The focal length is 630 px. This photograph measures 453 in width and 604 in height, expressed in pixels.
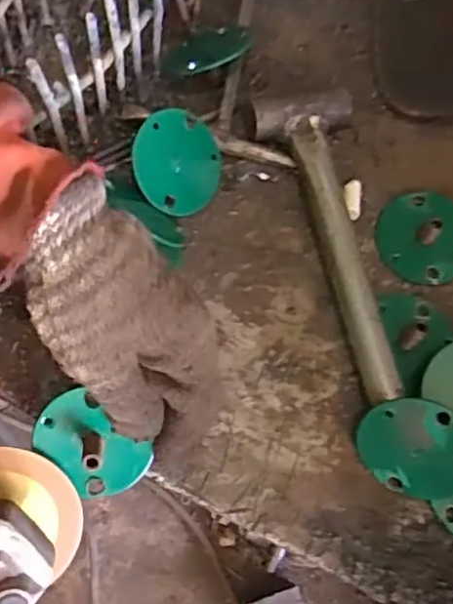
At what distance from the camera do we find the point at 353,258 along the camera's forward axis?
16.26 inches

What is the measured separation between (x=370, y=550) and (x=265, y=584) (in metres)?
0.813

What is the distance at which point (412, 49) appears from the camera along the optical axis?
485 millimetres

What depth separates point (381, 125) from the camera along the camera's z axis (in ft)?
1.585

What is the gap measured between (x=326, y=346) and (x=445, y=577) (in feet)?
0.501

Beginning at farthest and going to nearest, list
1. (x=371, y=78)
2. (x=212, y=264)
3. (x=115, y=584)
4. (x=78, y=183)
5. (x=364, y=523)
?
(x=115, y=584) > (x=371, y=78) > (x=212, y=264) > (x=364, y=523) > (x=78, y=183)

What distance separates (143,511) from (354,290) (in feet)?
2.877

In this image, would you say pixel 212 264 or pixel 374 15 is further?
pixel 374 15

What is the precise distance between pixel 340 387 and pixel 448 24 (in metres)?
0.285

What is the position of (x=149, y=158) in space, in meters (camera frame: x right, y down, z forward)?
(-0.050, -0.094, 0.417)

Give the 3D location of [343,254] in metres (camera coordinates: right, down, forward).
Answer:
(0.075, -0.031, 0.415)

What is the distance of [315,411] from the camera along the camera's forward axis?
1.317 feet

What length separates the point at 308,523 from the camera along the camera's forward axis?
376 millimetres

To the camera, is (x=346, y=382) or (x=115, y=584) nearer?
(x=346, y=382)

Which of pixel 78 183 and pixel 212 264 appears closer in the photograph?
pixel 78 183

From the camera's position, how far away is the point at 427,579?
0.360 metres

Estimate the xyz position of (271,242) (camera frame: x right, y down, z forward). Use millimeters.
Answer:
(31, -41, 444)

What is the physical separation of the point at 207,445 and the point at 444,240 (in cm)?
21.7

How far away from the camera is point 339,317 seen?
16.76 inches

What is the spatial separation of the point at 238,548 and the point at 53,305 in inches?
37.05

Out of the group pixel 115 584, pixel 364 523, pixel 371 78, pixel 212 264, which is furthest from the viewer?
pixel 115 584

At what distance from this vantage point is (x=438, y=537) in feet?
1.240

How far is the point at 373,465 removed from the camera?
1.268ft
